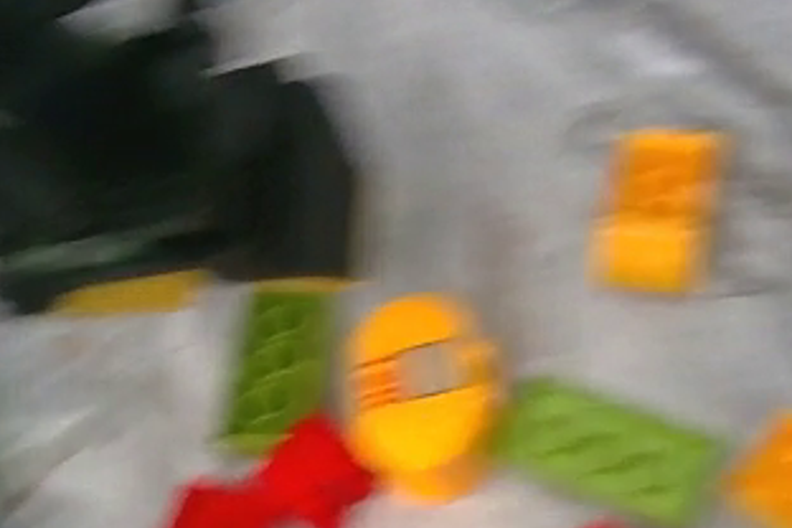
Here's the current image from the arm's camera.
### Does the width of the small green brick at [607, 453] fall short of 2 in? True or false?
True.

### Considering only horizontal position, should the small green brick at [607, 453] be moved right or left to be centred in the frame?
Left.

